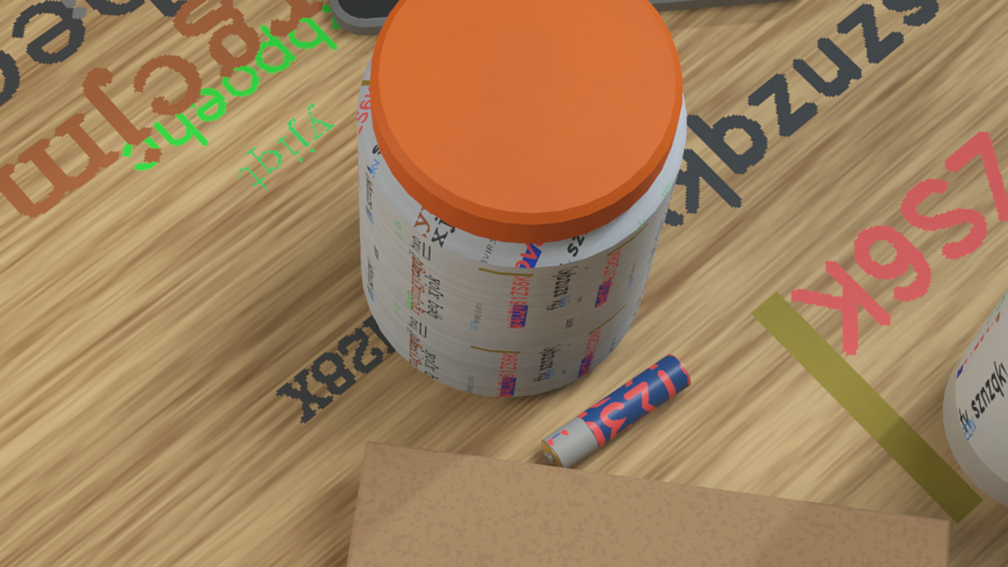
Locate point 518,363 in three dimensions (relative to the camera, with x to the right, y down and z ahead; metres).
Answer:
(0.004, 0.021, 0.574)

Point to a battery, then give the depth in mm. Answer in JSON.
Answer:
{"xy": [615, 412], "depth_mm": 593}

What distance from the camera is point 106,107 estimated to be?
2.073 ft

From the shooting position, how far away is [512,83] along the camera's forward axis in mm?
510

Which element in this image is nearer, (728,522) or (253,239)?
(728,522)

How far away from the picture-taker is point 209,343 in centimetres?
60.6

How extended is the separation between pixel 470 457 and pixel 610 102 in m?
0.11

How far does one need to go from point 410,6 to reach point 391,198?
0.04m

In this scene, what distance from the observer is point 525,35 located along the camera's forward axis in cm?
51.5

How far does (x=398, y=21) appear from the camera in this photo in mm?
514

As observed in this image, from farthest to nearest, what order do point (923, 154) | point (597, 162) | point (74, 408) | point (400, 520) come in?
1. point (923, 154)
2. point (74, 408)
3. point (400, 520)
4. point (597, 162)

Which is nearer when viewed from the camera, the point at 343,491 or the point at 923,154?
the point at 343,491

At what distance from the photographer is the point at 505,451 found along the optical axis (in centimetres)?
59.9

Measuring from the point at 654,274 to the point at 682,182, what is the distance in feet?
0.10

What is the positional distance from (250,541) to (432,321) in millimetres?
80

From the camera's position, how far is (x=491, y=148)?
0.50 meters

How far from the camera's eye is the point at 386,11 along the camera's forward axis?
0.64 m

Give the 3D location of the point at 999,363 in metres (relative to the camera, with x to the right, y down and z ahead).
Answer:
(0.125, 0.020, 0.554)
